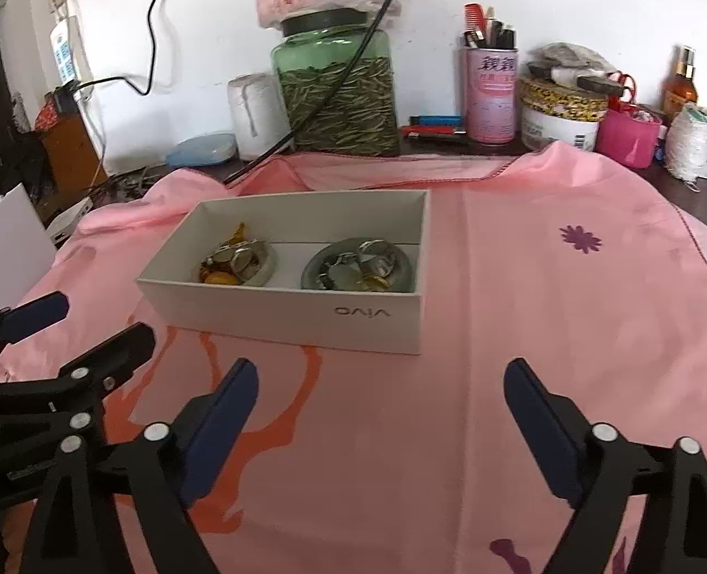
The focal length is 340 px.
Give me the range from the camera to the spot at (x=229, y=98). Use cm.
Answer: 36.7 centimetres
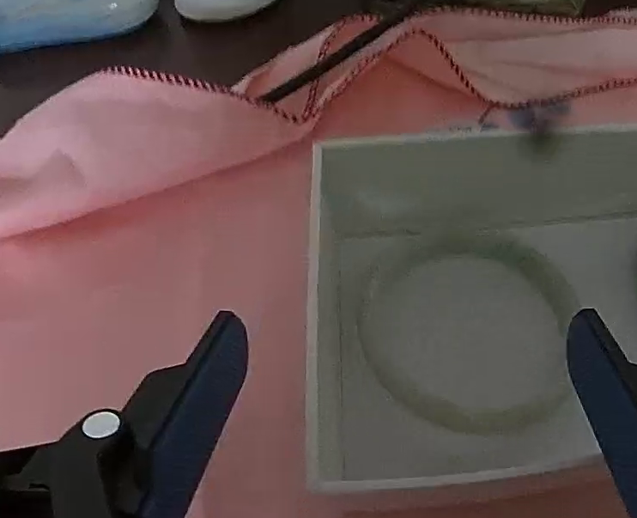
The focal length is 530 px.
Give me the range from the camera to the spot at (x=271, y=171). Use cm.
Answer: 20.4 centimetres
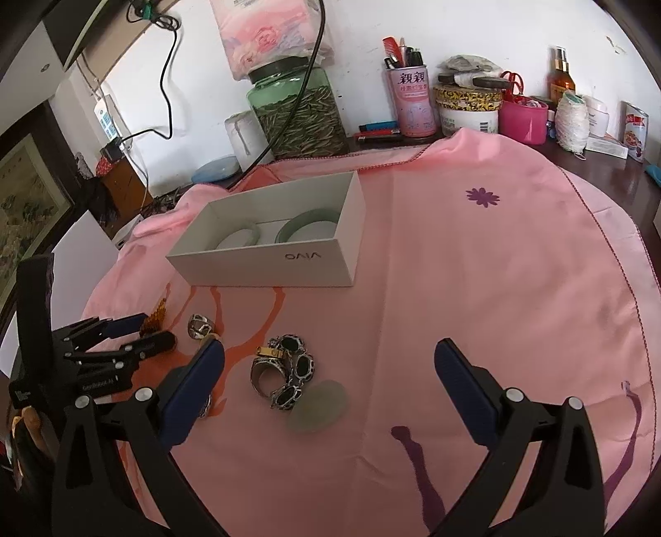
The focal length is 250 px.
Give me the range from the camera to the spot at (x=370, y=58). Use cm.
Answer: 30.3 centimetres
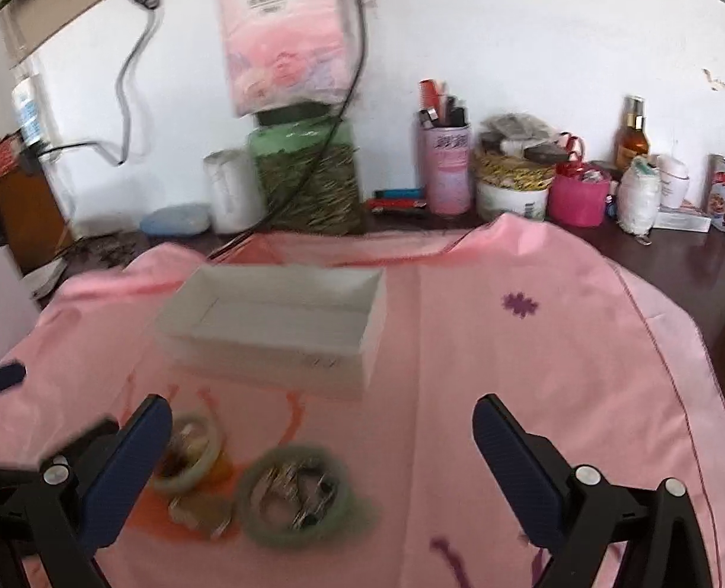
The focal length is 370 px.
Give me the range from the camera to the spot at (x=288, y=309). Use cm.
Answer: 32.5 centimetres
